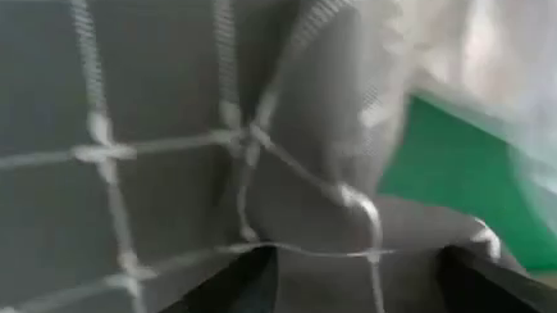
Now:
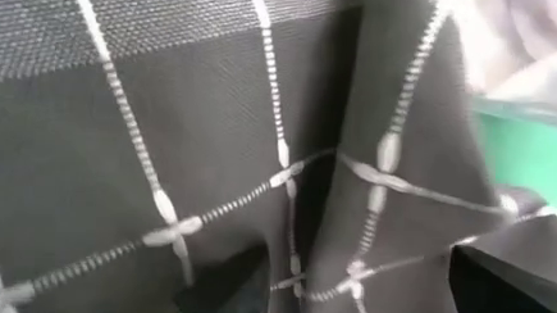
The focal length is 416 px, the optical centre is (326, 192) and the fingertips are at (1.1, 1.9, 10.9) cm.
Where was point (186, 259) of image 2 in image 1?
[114, 186]
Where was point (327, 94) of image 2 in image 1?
[259, 61]
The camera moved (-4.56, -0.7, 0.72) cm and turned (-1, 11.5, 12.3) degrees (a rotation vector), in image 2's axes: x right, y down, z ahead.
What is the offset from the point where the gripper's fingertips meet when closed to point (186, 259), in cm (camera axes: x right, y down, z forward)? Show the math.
Match in image 1: (114, 186)
Lens distortion: small
Corrected for the turn = (114, 186) rotated by (1, -11.5, -12.3) degrees = (-1, 239)
Shift in x = -1 - 186 = -187 px
Pixels from centre = -1 - 326 = -327 px
Depth = (focal length * move right - pixels from centre * move ahead) / shift = (416 * (-4.56) - (-327) * 0.72) / (-187) = (-1896.96 - (-235.44)) / (-187) = -1661.52 / (-187) = 8.9 cm
Right of the camera = (x - centre x) * depth / focal length = (186 - 326) * 8.9 / 416 = -3.0 cm
Down from the camera = (y - centre y) * depth / focal length = (259 - 192) * 8.9 / 416 = 1.4 cm
From the fingertips = (right, down, depth) - fingertips = (-3.0, 1.4, 8.9) - (1.1, 1.9, 10.9) = (-4.1, -0.5, -2.0) cm
If I closed now, would that point be between the fingertips? maybe
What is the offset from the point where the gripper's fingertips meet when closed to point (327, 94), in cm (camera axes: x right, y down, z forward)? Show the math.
Match in image 1: (259, 61)
Lens distortion: small
Corrected for the turn = (259, 61) rotated by (1, -11.5, -12.3) degrees = (139, 72)
Shift in x = 139 - 327 = -188 px
Pixels from centre = 139 - 326 = -187 px
Depth = (focal length * move right - pixels from centre * move ahead) / shift = (416 * (-4.56) - (-187) * 0.72) / (-188) = (-1896.96 - (-134.64)) / (-188) = -1762.32 / (-188) = 9.4 cm
Right of the camera = (x - centre x) * depth / focal length = (327 - 326) * 9.4 / 416 = 0.0 cm
Down from the camera = (y - centre y) * depth / focal length = (94 - 192) * 9.4 / 416 = -2.2 cm
From the fingertips = (right, down, depth) - fingertips = (0.0, -2.2, 9.4) - (1.1, 1.9, 10.9) = (-1.1, -4.1, -1.5) cm
If I closed now, would that point be between the fingertips? no
